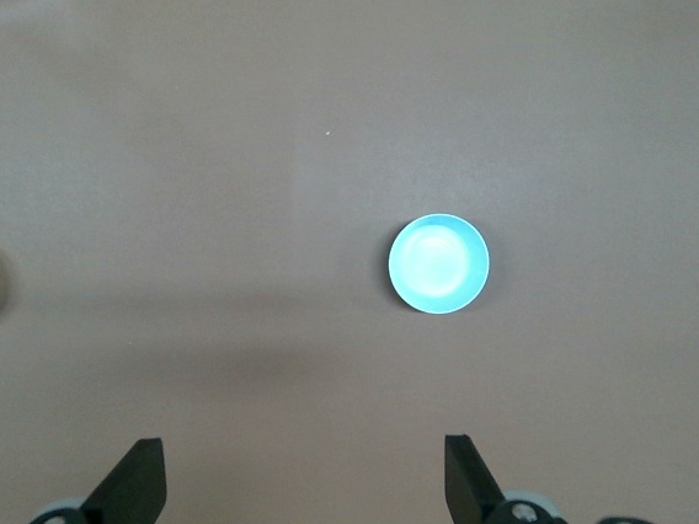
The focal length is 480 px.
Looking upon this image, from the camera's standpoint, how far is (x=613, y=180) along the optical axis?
2.001 ft

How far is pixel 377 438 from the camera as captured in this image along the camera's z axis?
634 millimetres

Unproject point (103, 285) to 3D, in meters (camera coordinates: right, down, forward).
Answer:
(-0.327, 0.032, 0.622)

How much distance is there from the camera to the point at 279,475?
638 mm

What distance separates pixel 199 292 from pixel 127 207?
0.146m

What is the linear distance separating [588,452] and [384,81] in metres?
0.554

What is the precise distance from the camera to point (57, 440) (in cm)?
63.4

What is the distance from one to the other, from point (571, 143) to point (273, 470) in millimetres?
579

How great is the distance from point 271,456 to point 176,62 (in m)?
0.533

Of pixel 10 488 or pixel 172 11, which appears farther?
pixel 10 488

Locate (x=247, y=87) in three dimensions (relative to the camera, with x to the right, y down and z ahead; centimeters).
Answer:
(-12.9, -22.1, 60.4)

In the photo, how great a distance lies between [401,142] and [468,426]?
1.255 ft

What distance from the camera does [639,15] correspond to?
59.6 centimetres

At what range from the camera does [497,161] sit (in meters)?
0.609

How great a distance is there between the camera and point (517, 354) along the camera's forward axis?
625 millimetres

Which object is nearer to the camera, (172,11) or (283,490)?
(172,11)

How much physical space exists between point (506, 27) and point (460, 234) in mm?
262

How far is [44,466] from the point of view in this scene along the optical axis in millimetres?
636

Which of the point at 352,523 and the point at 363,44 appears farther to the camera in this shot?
the point at 352,523

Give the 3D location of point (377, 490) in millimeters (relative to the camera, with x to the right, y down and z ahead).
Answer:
(37, 310, 638)

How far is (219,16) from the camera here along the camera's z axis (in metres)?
0.599
